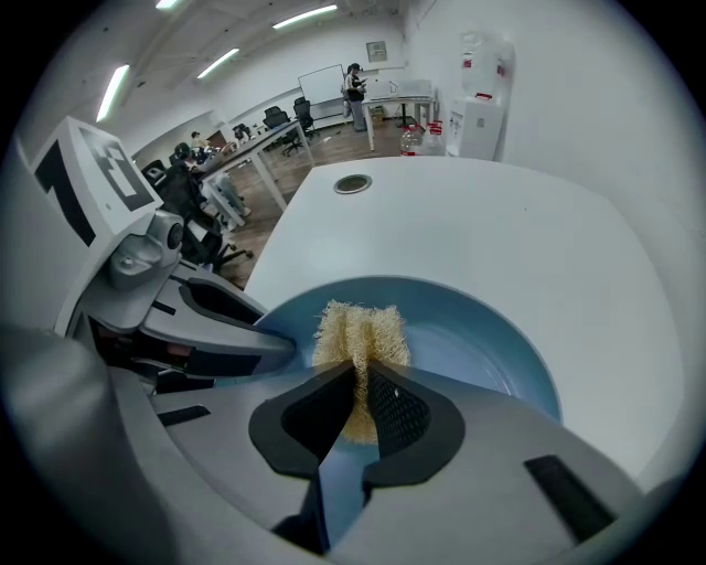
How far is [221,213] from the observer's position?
5.118 ft

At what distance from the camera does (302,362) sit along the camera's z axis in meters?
0.126

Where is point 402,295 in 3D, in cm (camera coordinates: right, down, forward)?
(2.9, 1.0, 11.7)

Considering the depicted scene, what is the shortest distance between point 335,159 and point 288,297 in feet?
9.340

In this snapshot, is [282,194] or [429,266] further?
[282,194]

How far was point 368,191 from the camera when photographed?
0.781 feet

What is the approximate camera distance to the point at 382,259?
169 millimetres

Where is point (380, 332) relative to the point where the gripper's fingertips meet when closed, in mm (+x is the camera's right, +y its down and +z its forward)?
(20, -16, 10)

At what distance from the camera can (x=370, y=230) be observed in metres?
0.194

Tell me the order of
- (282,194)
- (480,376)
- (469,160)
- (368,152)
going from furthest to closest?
(368,152) > (282,194) > (469,160) > (480,376)

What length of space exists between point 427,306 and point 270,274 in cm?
17.5

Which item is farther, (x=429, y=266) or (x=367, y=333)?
(x=429, y=266)

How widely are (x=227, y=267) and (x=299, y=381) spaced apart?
185.5 centimetres

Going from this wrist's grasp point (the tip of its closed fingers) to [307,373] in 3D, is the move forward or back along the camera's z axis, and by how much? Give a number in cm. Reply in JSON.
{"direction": "back", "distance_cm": 2.2}

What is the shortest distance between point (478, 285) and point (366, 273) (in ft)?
0.352

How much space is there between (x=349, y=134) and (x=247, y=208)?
2837mm

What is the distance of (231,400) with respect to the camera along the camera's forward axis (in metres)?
0.046

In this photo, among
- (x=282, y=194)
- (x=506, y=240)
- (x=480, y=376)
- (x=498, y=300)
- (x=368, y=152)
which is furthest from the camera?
(x=368, y=152)

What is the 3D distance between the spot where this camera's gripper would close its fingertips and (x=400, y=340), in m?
0.038

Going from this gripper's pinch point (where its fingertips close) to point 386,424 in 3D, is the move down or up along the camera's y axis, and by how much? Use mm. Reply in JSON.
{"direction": "down", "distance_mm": 30}

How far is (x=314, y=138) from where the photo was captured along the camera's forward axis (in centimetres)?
328.6

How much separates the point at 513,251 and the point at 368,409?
211 mm

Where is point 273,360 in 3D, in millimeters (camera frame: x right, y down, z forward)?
(-63, 56, 104)

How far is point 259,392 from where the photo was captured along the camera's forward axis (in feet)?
0.181

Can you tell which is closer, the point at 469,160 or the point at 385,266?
the point at 385,266

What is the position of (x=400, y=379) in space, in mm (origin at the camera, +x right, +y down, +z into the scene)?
(20, 50, 77)

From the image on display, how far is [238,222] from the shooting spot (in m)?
1.676
